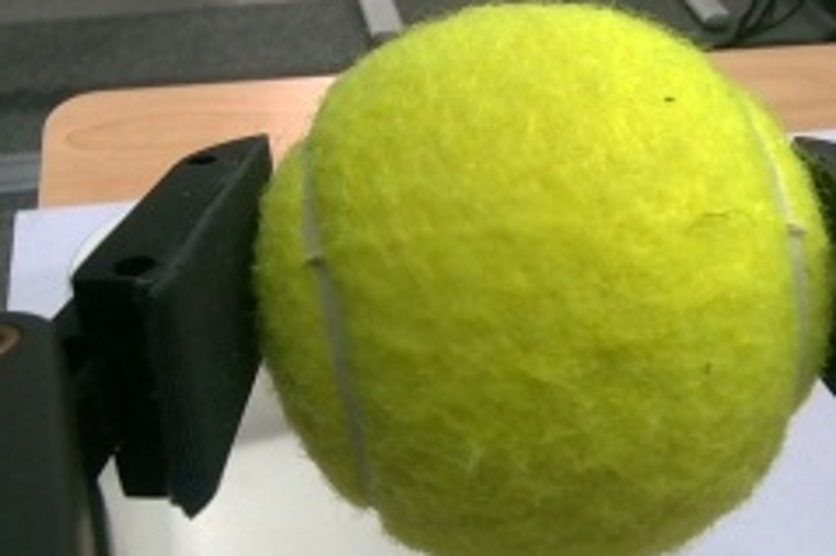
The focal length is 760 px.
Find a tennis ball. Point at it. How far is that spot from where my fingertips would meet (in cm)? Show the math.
Where the fingertips would meet: pixel (512, 222), depth ≈ 10.8 cm
Tennis ball: pixel (543, 278), depth ≈ 7.4 cm
Forward = object depth - fingertip depth = 7.4 - 10.8 = -3.4 cm
Right of the fingertips ≈ 0.2 cm
Down from the fingertips ≈ 0.7 cm
Total distance = √(forward² + right² + down²) = √((-3.4)² + 0.2² + 0.7²) = 3.5 cm
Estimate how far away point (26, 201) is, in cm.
118.3
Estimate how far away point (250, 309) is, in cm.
9.7
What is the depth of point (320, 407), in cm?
8.6
